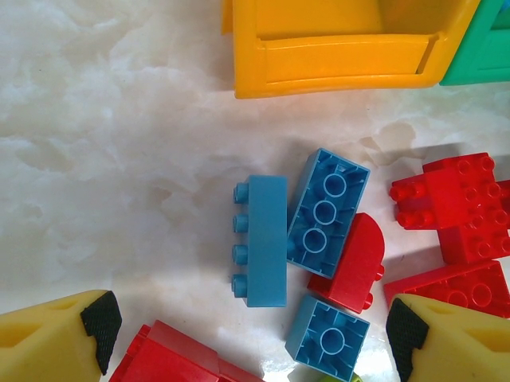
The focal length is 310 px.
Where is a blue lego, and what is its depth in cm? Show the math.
Location: (260, 255)
Edges: (259, 175), (259, 306)
Size in pixels = 306 - 175 = 131 px
Actual size ≈ 6.2 cm
Depth = focal length · actual size / size in pixels = 310 · 6.2 / 131 = 14.7 cm
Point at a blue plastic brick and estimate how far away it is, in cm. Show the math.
Location: (324, 202)
Edges: (302, 267), (340, 156)
Size in pixels = √((340 - 302)² + (267 - 156)²) = 117 px
Actual size ≈ 6.4 cm
Depth = focal length · actual size / size in pixels = 310 · 6.4 / 117 = 17.0 cm
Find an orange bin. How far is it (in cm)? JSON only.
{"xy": [296, 45], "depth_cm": 15.3}
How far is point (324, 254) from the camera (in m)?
0.170
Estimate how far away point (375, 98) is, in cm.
20.5
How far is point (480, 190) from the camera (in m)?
0.184
